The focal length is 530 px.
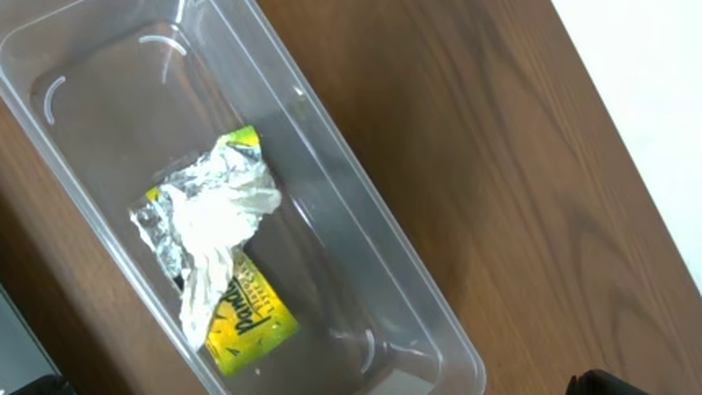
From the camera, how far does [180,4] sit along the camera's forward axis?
1.079 ft

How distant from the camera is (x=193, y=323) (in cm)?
30.8

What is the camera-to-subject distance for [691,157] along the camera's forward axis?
0.490m

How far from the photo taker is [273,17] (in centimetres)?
39.9

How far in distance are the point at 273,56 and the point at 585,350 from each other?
1.244ft

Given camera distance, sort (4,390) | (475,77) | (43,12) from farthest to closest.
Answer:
(475,77) → (4,390) → (43,12)

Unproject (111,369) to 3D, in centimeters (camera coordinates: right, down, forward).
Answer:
(-15.0, 10.8, 31.8)

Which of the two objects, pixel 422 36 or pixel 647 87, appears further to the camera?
pixel 647 87

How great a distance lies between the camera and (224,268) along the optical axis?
306 millimetres

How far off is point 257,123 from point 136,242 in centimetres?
11.1

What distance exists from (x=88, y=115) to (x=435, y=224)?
0.876ft

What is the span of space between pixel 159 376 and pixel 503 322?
277 mm

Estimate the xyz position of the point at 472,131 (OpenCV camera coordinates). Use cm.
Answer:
(10.3, -5.6, 46.1)

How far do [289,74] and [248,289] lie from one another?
14.3 cm

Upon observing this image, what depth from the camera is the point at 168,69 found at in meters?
0.358

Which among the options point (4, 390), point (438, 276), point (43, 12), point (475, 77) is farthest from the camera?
point (475, 77)

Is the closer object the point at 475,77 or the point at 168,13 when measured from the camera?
the point at 168,13

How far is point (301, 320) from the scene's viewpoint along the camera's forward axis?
1.235 feet

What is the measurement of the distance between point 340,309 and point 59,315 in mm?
188

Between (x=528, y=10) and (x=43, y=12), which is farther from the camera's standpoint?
(x=528, y=10)

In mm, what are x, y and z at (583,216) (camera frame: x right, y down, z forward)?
(213, 18, 501)

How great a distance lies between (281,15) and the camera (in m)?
0.402

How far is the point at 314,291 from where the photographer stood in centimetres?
38.4
